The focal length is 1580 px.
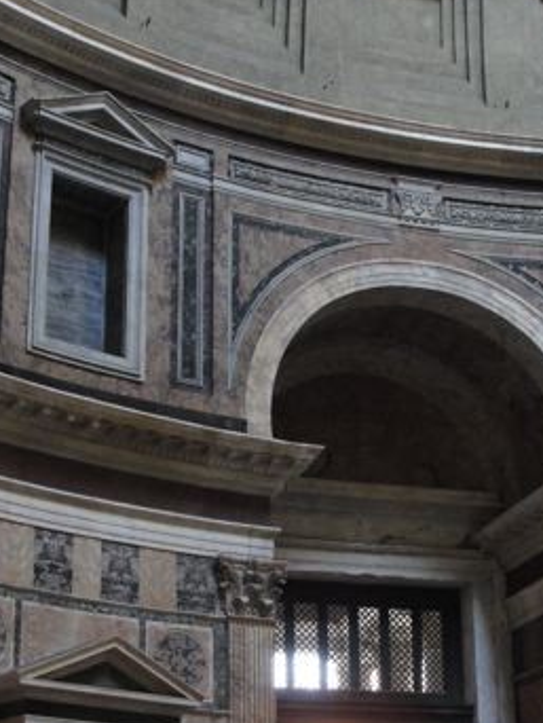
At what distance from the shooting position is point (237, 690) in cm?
2020

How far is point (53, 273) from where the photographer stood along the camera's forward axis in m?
21.2

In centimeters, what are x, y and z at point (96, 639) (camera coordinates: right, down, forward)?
(-213, 338, 1914)

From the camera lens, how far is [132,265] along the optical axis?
841 inches

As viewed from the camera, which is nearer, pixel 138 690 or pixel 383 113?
pixel 138 690

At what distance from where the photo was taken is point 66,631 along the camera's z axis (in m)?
19.1

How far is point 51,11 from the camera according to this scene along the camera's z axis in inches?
829

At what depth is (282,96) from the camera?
23.1m

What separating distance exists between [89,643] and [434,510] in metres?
7.69

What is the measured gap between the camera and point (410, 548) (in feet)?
80.5

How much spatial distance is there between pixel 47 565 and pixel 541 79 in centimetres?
1167

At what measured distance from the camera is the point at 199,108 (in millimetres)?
22546

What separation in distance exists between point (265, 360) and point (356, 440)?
4.75 meters

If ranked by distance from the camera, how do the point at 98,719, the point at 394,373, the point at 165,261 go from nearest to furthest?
1. the point at 98,719
2. the point at 165,261
3. the point at 394,373

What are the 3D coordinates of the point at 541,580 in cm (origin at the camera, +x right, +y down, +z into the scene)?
(406, 328, 2352)

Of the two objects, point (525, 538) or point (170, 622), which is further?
point (525, 538)

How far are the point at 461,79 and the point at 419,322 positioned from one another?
3.93 meters

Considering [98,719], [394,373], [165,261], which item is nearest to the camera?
[98,719]

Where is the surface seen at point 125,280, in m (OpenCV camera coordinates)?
(-1.95, -1.08, 21.32)

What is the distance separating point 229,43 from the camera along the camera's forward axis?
2367cm

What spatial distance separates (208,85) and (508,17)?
575 centimetres

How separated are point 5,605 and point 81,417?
2454mm

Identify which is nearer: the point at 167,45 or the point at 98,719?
the point at 98,719
